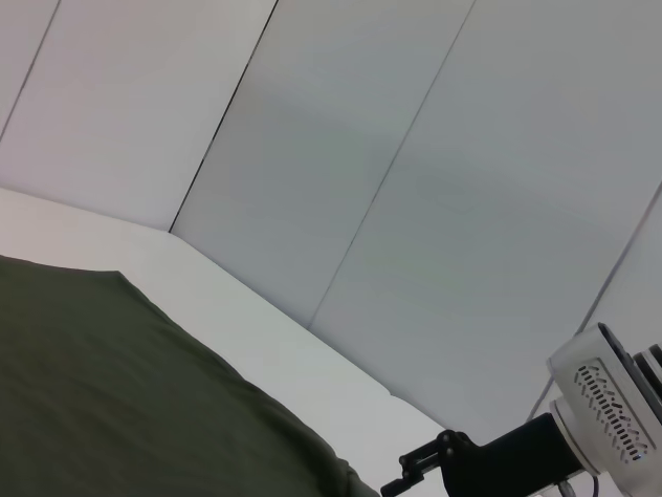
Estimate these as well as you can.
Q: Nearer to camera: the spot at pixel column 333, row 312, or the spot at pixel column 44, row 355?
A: the spot at pixel column 44, row 355
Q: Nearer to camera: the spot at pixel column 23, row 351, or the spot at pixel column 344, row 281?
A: the spot at pixel column 23, row 351
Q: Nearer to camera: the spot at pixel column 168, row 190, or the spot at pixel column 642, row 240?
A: the spot at pixel column 642, row 240
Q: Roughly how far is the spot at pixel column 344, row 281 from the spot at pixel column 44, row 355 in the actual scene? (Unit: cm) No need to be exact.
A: 56 centimeters
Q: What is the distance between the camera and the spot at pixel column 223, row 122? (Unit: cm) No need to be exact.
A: 120 centimeters
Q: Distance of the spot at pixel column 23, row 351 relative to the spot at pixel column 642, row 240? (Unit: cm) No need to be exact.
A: 71 centimeters
